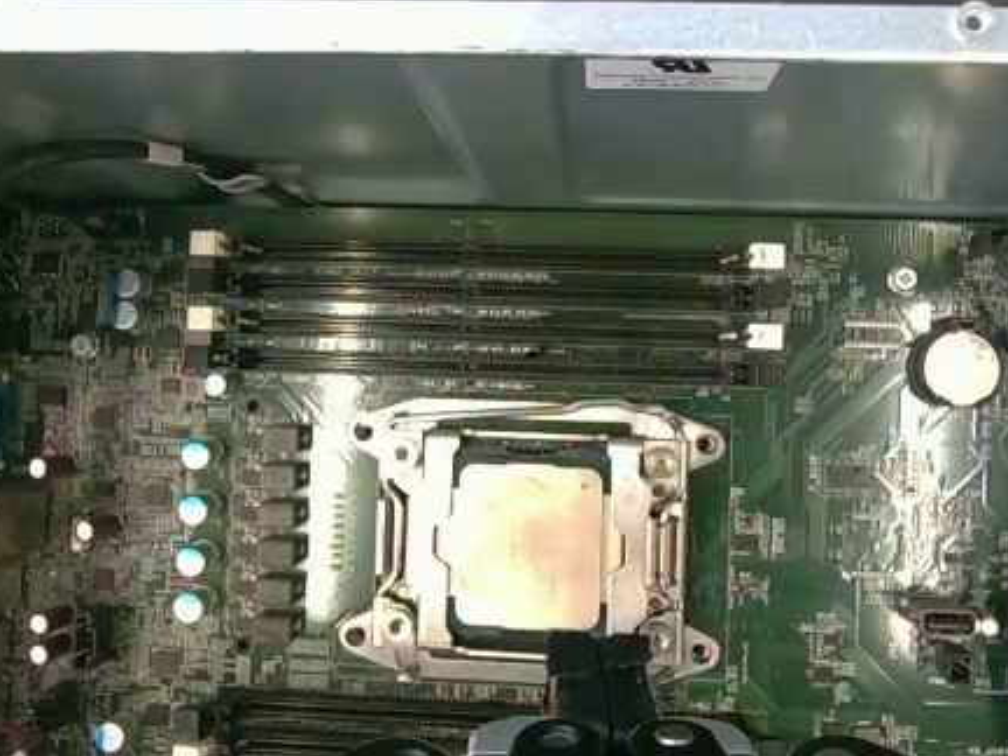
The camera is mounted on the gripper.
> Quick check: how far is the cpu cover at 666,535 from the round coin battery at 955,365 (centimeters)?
Looks like 8.9 centimeters.
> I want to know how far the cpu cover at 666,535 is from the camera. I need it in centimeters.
Around 24.4 centimeters.
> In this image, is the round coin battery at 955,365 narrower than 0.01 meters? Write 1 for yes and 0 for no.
0
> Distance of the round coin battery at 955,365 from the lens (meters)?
0.244 meters from the camera.
